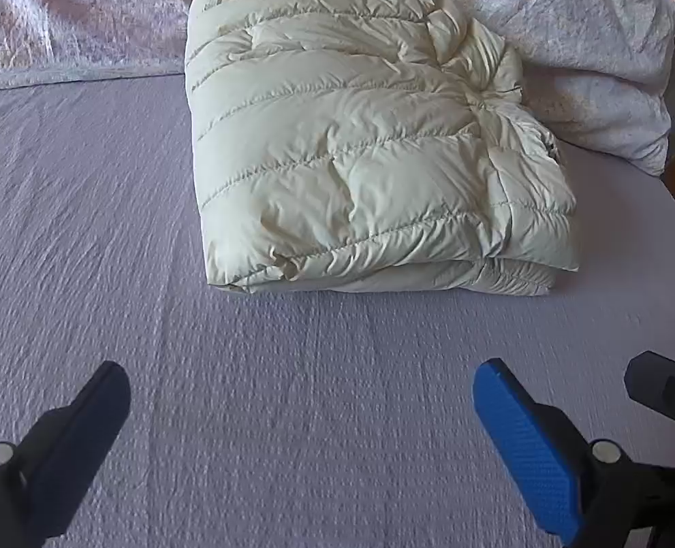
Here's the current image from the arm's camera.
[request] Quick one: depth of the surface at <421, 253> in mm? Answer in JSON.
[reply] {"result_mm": 229}
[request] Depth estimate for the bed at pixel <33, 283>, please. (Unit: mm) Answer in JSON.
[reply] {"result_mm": 225}
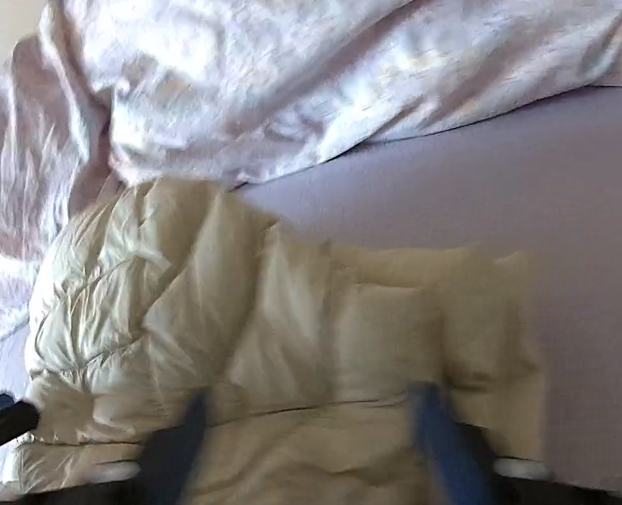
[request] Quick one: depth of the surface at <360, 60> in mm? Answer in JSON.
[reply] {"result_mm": 317}
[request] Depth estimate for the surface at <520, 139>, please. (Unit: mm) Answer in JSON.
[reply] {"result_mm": 249}
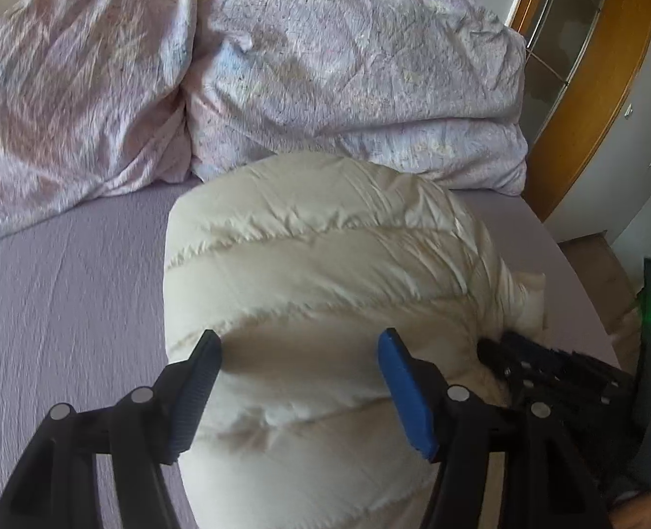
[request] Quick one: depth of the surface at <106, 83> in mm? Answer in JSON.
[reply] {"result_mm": 209}
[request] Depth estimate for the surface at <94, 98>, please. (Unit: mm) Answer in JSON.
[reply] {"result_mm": 208}
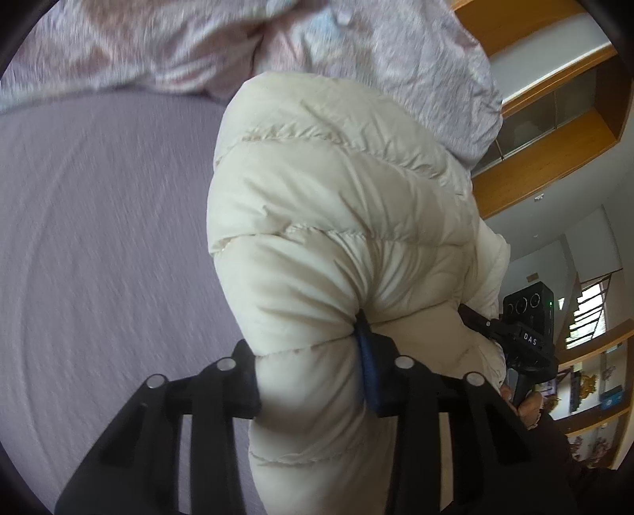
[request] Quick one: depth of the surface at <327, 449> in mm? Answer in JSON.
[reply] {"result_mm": 70}
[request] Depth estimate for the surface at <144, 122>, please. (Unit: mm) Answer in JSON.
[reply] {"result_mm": 145}
